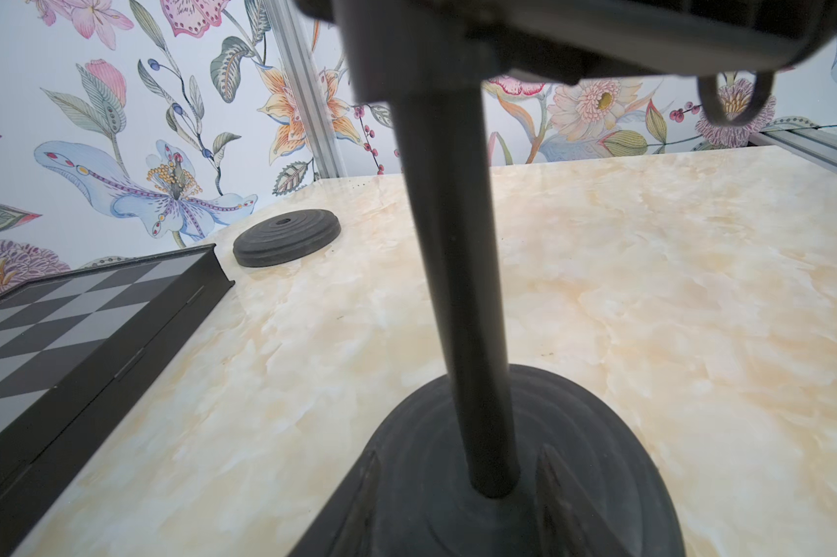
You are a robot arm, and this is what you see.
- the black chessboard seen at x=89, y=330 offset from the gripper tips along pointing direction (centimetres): 10.0
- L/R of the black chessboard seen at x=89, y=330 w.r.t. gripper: left
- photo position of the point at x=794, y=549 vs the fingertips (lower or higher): lower
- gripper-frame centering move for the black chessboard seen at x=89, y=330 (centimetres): left 21.9 / down 2.5
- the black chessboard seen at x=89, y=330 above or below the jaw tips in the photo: above
